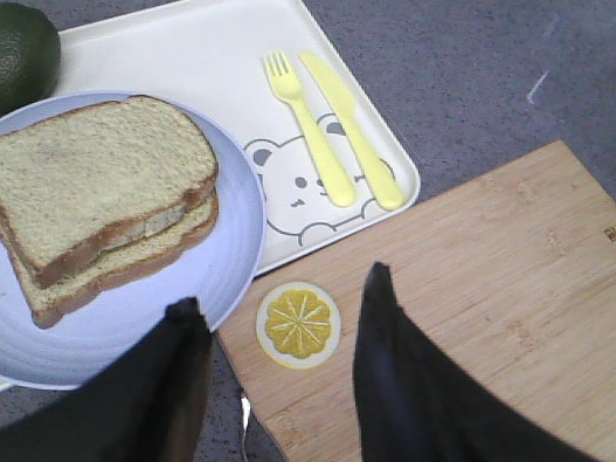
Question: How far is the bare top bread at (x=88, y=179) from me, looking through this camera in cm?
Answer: Around 35.0cm.

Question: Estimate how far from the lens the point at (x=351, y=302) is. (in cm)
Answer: 39.6cm.

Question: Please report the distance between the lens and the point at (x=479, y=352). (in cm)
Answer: The depth is 39.4cm.

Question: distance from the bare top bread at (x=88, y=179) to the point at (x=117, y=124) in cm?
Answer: Straight line: 5.2cm.

